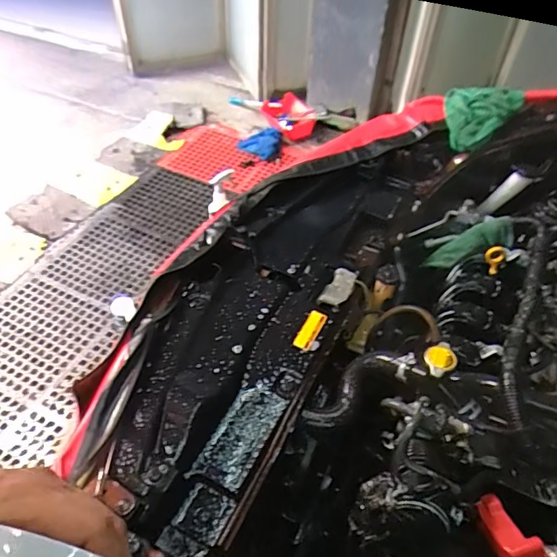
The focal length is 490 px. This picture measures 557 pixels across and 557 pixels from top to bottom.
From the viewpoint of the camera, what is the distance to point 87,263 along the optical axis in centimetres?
182.0

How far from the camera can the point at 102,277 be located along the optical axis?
1.765 meters

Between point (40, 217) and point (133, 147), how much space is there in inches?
22.55

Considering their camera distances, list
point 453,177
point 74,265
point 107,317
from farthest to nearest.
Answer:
point 74,265 → point 107,317 → point 453,177

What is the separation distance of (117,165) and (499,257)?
1968mm

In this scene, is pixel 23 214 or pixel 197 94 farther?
pixel 197 94

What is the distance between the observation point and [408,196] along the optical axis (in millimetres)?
1019

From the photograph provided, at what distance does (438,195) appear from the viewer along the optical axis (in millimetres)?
1040

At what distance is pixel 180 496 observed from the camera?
603mm

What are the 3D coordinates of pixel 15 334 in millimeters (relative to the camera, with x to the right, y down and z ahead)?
(-855, 183, 1576)

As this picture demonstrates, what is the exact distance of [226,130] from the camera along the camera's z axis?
7.415ft

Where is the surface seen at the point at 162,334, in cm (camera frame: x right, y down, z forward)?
(-17.0, 8.2, 71.4)

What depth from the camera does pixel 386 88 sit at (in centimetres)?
206.2

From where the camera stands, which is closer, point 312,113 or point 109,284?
point 109,284

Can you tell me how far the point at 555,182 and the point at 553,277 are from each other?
1.096 ft

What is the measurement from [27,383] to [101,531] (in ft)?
4.556

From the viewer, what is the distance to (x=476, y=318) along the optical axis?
0.815 m

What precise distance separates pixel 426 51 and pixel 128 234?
4.252 feet

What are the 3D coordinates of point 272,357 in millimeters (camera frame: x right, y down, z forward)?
(-10, 118, 724)

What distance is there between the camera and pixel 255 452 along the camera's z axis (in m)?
0.638

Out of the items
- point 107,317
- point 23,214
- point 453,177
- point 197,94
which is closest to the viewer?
point 453,177

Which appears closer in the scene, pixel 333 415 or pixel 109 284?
pixel 333 415

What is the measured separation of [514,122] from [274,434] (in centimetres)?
80.3
